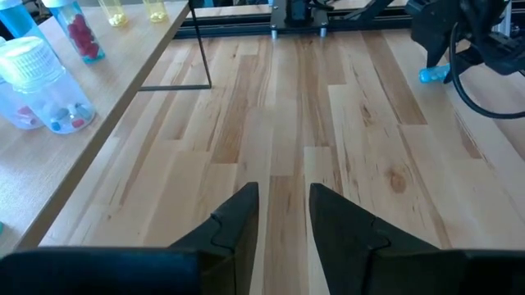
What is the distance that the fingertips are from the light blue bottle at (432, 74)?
43.7 cm.
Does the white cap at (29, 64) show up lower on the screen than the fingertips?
No.
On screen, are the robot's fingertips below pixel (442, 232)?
No.
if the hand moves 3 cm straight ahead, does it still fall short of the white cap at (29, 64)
Yes.
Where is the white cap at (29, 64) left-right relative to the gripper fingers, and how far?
15.7 cm left.
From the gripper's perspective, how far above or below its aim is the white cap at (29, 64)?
4.9 cm up.
